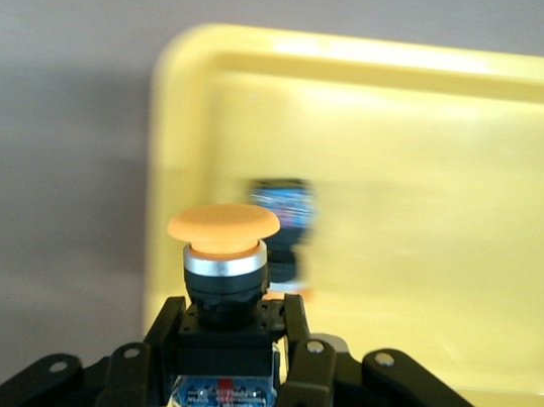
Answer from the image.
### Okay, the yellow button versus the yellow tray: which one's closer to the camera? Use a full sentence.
Comparing the yellow button and the yellow tray, the smaller distance from the camera belongs to the yellow button.

